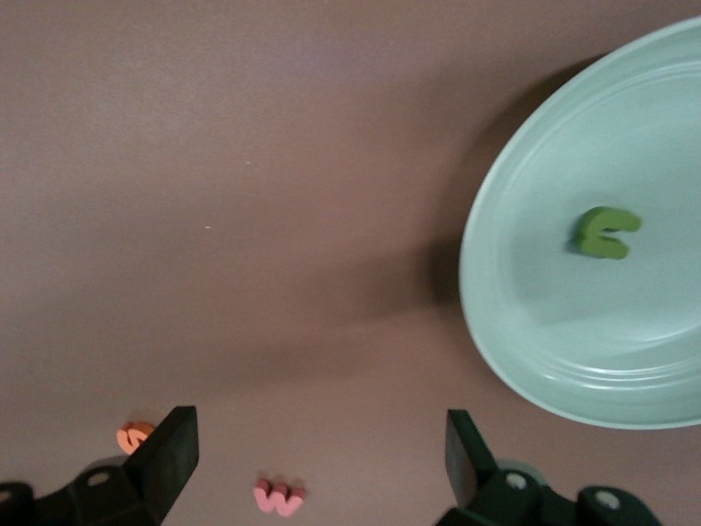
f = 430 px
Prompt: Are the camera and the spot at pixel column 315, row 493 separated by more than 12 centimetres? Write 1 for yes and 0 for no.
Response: 1

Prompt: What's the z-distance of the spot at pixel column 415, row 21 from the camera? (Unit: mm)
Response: 183 millimetres

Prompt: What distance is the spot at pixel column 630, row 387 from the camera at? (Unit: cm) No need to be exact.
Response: 23 centimetres

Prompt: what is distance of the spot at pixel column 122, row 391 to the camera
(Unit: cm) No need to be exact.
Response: 28 centimetres

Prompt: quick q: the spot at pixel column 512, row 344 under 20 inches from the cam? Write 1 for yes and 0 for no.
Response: 1

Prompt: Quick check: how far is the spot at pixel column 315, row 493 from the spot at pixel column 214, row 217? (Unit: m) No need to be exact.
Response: 0.21 metres

